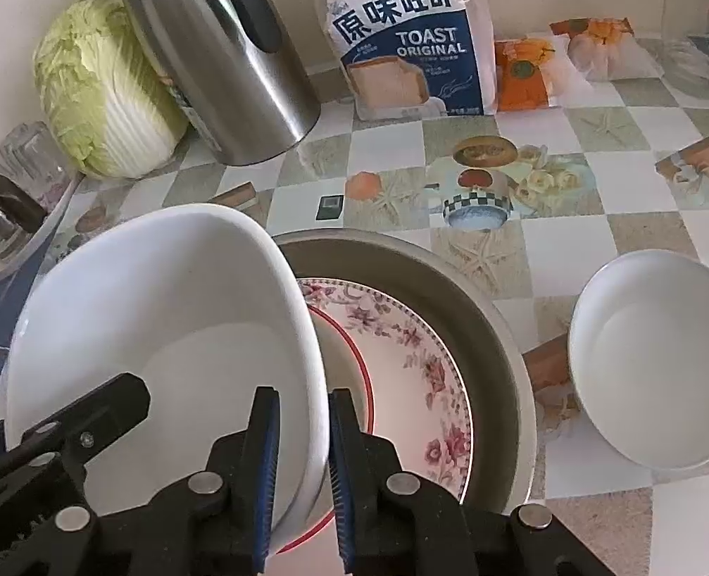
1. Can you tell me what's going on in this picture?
A black gripper is holding a white bowl over a metal basin of dishes on a table with a checkered, food-patterned cover, with a cabbage, a metal kettle and packaged food behind.
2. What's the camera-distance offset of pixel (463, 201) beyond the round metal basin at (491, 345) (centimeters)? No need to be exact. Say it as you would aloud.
twelve centimetres
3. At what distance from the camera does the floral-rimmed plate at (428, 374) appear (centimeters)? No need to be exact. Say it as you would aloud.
twenty-one centimetres
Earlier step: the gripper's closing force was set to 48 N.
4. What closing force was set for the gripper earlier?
48 N
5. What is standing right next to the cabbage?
A silver metal kettle is next to the cabbage.
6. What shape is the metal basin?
Round
